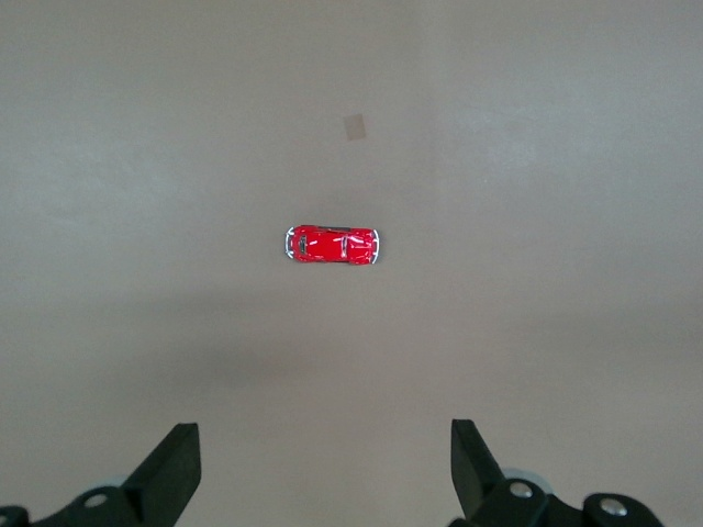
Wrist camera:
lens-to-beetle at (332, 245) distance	50.7 cm
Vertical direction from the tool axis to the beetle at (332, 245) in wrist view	up
